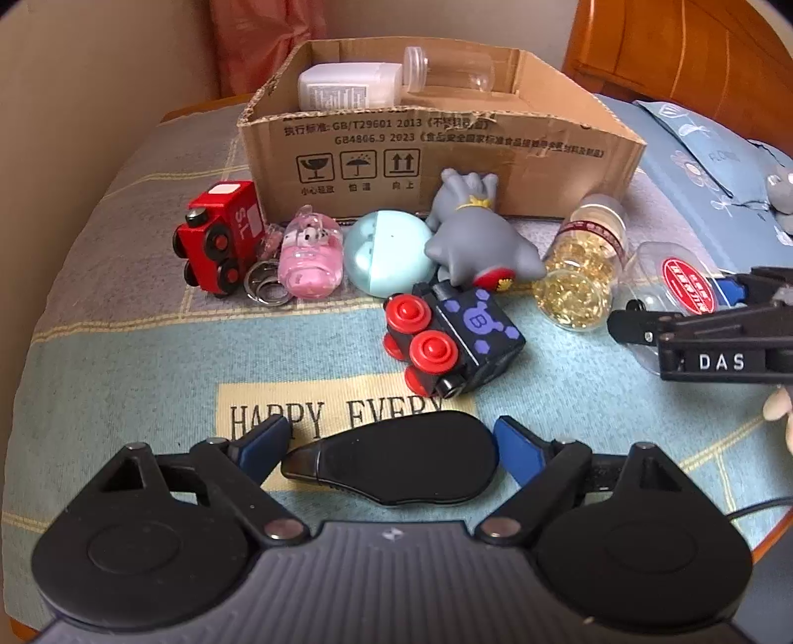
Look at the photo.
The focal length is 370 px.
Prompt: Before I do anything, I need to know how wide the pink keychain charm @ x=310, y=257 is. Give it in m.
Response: about 0.032 m

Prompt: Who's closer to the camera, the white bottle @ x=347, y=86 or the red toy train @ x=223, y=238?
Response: the red toy train

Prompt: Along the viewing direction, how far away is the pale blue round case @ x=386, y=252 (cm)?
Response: about 18.4 cm

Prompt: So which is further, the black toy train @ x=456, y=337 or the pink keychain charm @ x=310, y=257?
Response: the pink keychain charm

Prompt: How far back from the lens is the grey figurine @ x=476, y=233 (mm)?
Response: about 169 mm

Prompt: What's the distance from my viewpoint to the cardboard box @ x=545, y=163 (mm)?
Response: about 193 mm

